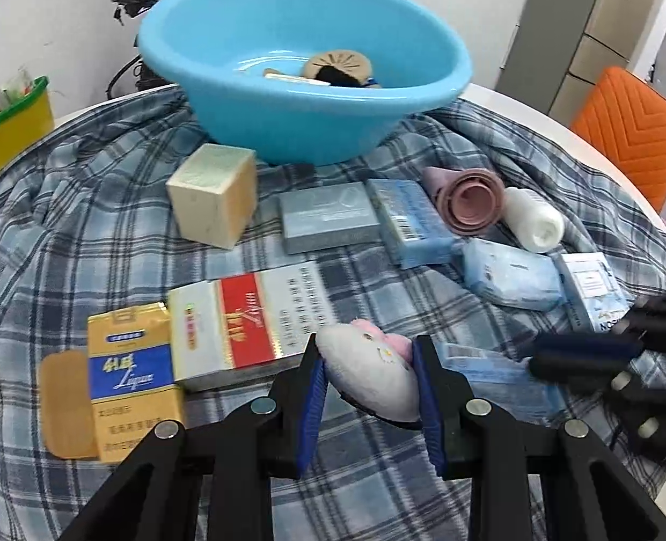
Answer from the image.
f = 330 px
Tell me how far it is between the plaid cloth seen at [371, 514] and the white plush toy seen at [376, 380]. Answer in inches. Format: JSON
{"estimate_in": 3.7}
The spot at pixel [99, 202] and the flat cartons seen at [242, 321]: distance? Answer in inches. Format: JSON
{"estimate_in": 6.4}
Checking: how far is the spot at pixel [209, 431] from my camera right now? Answer in inches. Format: JSON
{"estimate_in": 3.0}
